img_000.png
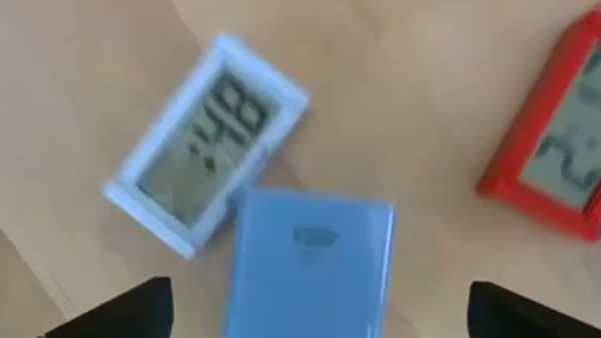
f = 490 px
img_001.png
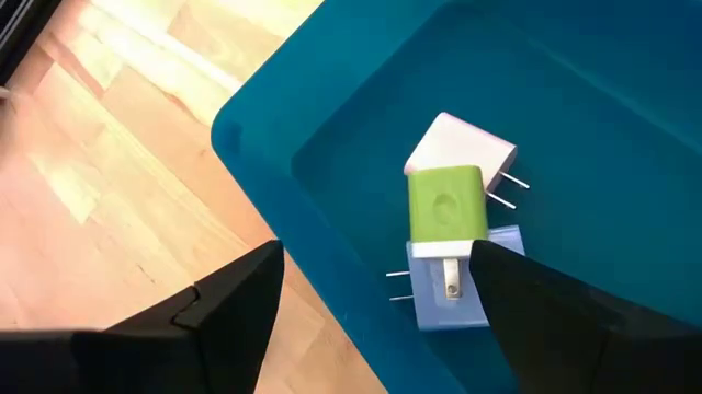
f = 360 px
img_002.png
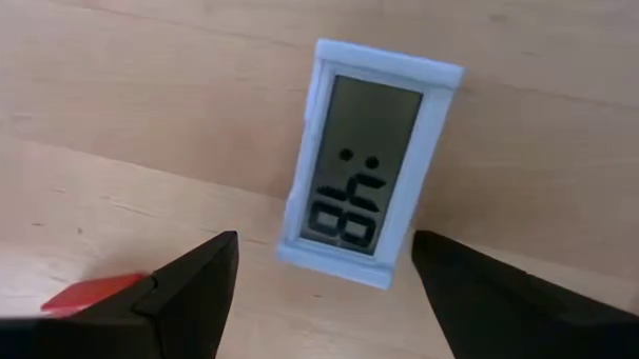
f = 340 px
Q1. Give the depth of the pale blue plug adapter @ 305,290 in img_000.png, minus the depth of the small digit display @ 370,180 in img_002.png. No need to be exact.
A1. 5 cm

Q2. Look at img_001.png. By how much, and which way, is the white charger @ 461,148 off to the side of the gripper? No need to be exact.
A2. 5 cm right

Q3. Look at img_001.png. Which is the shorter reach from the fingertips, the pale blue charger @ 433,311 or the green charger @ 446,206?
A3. the green charger

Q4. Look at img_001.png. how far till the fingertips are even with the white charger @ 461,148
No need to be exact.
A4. 8 cm

